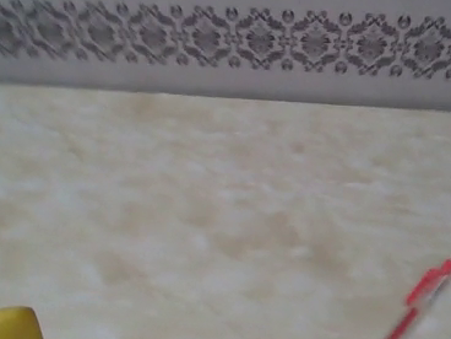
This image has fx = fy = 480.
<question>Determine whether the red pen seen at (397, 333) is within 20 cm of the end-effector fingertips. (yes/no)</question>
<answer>no</answer>
